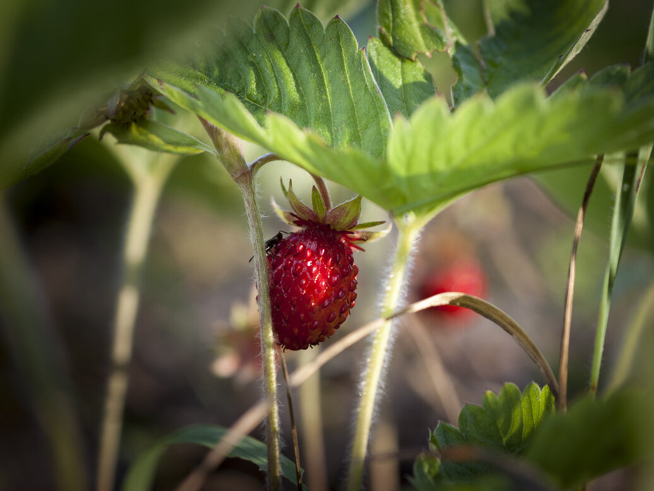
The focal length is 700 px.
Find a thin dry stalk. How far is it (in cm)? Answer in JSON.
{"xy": [571, 285], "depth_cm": 8.6}
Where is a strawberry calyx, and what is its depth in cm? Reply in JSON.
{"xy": [329, 216], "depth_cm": 8.6}
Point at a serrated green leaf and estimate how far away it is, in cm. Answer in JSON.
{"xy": [295, 77], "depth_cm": 8.3}
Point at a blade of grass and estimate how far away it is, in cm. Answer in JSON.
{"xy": [617, 251], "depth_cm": 8.4}
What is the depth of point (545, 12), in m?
0.087
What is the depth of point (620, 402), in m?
0.062
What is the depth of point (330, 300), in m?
0.083
